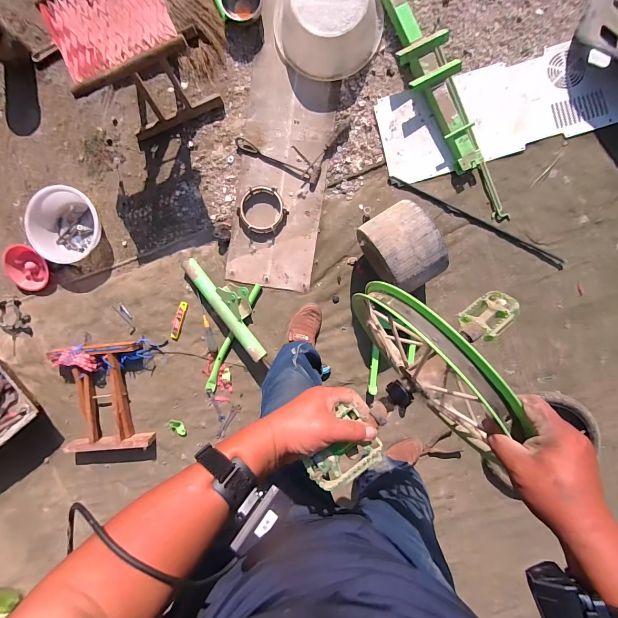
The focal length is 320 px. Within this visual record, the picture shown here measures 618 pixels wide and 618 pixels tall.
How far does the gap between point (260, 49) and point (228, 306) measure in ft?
2.732

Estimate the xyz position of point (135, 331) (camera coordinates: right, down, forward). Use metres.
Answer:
(-0.630, 0.081, 1.157)

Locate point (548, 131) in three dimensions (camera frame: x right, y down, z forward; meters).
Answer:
(0.775, -0.573, 1.030)

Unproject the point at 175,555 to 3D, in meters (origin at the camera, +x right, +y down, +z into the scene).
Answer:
(-0.117, 0.215, 0.279)

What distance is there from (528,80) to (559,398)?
103.0cm

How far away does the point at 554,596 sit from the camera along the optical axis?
264mm

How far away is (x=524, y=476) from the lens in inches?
11.95

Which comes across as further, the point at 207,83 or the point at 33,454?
the point at 33,454

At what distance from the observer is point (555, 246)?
1.068 meters

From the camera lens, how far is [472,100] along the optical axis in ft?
3.400

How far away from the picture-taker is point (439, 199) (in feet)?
3.486

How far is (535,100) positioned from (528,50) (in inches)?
6.26

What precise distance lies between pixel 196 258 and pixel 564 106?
1.300 m

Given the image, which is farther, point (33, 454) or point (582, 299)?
point (33, 454)

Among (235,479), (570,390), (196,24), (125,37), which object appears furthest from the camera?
(570,390)

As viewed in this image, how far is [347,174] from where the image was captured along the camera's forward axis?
3.535 feet

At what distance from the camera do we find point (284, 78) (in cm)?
103.4

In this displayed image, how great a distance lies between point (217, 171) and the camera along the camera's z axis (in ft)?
3.557

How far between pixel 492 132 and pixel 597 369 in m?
0.889

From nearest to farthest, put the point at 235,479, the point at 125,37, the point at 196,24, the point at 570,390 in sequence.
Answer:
the point at 235,479 < the point at 125,37 < the point at 196,24 < the point at 570,390

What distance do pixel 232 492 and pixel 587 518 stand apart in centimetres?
31.9

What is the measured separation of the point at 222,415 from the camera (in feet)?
3.852
